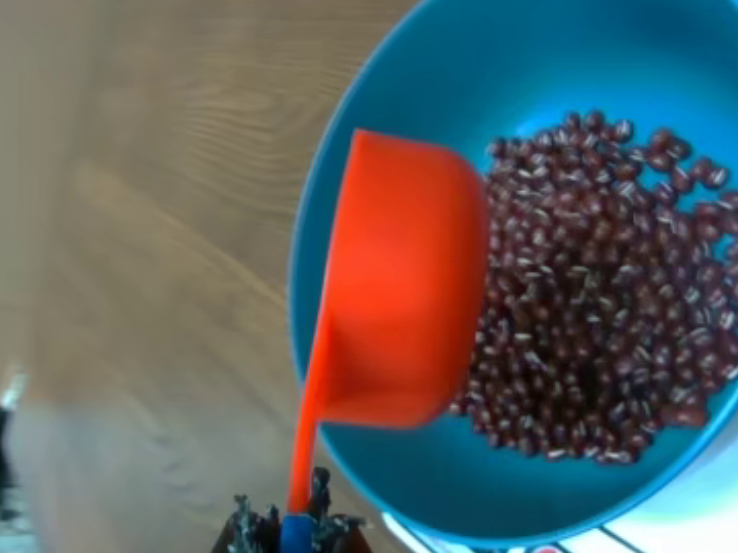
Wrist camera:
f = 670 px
Question: Camera-to-spot at pixel (99, 142) range? Reply in plain English.
Answer: Its depth is about 0.801 m.

Question: depth from camera for the spot at pixel (433, 29)
Reply in plain English.
Answer: About 0.227 m.

Question: If I'm looking through this camera, how far away is the spot at pixel (80, 148)? Reply in plain English.
Answer: The depth is 0.858 m.

Question: How far back from the lens is the spot at pixel (17, 289)? Reply in plain English.
Answer: About 0.897 m from the camera.

Question: I need the actual distance from the spot at pixel (99, 142) to the spot at pixel (17, 289), not the on-screen one. Reply in plain English.
Answer: That's roughly 0.264 m.

Question: Calculate the distance from the spot at pixel (488, 465) to the spot at pixel (433, 29). Reply in plain English.
Answer: Around 0.147 m, point to point.

